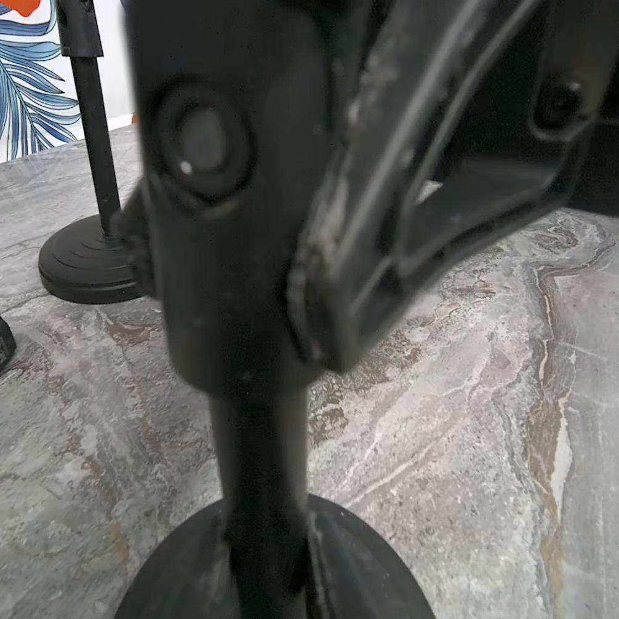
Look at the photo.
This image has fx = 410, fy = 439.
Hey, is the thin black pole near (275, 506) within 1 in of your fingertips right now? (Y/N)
N.

